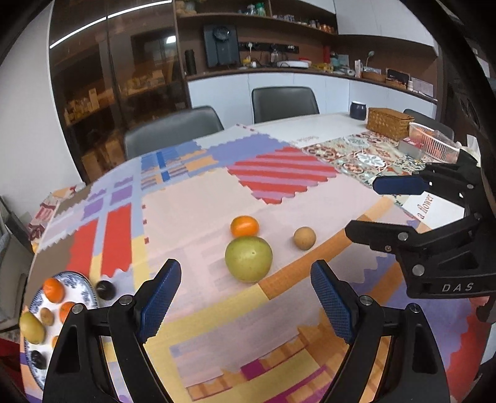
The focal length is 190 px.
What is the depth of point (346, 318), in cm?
6.3
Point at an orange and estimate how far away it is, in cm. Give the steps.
Location: (244, 225)
Endpoints: (230, 227), (259, 225)
Size in pixels = √((259 - 230)² + (227 - 225)²) = 29 px
True size ≈ 3.6 cm
Depth = focal length × true size / size in pixels = 190 × 3.6 / 29 = 23.6 cm
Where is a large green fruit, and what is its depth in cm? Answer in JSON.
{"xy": [248, 259], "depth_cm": 17.2}
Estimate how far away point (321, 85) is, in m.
1.26
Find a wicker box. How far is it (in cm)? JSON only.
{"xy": [388, 123], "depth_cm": 51.0}
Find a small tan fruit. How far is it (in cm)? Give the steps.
Location: (304, 238)
Endpoints: (296, 246), (313, 229)
Size in pixels = √((313 - 296)² + (246 - 229)²) = 24 px
True size ≈ 2.8 cm
Depth = focal length × true size / size in pixels = 190 × 2.8 / 24 = 22.2 cm
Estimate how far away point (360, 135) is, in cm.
54.6
